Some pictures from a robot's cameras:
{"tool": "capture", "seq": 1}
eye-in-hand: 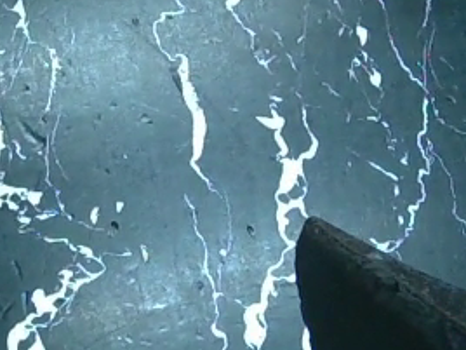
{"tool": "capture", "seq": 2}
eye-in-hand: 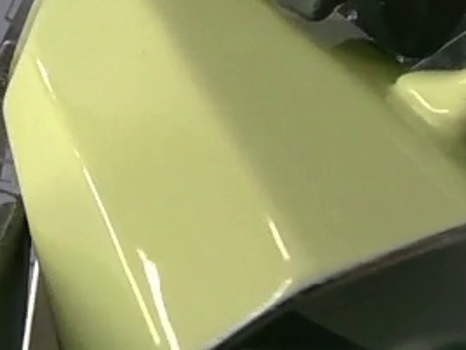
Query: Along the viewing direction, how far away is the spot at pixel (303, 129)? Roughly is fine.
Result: About 9 centimetres.
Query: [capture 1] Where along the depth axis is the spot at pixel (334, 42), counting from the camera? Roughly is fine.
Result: It's roughly 34 centimetres from the lens.
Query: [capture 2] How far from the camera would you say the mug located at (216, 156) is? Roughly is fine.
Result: It's roughly 9 centimetres from the lens.
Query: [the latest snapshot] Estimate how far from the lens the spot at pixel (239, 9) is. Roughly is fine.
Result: Its depth is about 11 centimetres.
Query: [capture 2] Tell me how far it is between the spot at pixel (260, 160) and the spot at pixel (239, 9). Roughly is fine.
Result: That's roughly 3 centimetres.
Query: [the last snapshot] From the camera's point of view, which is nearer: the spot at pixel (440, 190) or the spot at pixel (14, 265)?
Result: The closer one is the spot at pixel (440, 190).
